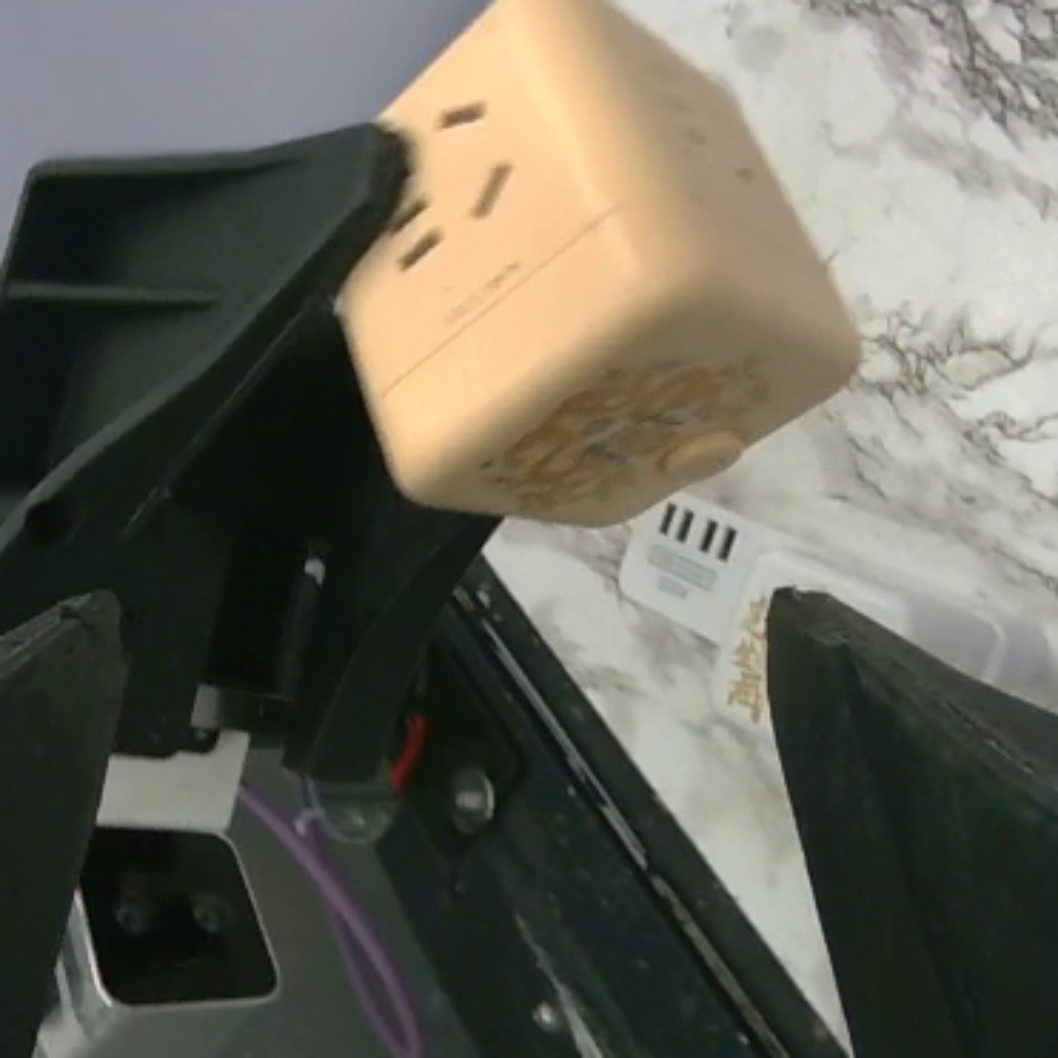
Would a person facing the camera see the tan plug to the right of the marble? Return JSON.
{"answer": "yes"}
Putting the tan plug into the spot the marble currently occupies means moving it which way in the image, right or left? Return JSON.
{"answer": "right"}
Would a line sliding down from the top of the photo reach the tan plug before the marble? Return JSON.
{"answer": "no"}
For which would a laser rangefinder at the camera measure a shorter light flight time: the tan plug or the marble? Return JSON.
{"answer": "the tan plug"}
